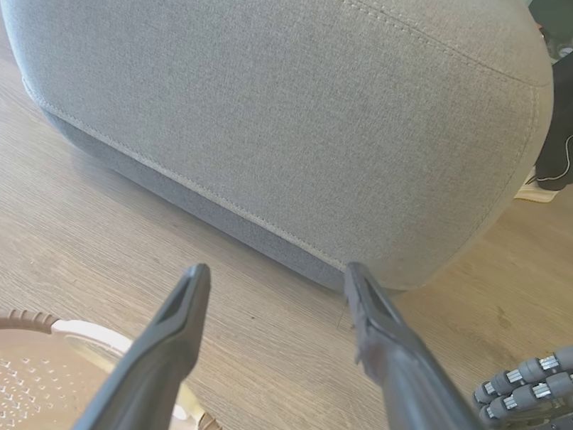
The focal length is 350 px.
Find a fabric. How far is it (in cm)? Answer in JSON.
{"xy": [338, 109], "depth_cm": 27.6}
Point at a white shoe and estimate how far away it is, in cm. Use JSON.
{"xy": [534, 195], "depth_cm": 85.0}
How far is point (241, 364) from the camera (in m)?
0.403
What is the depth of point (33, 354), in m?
0.240
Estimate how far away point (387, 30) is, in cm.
24.7
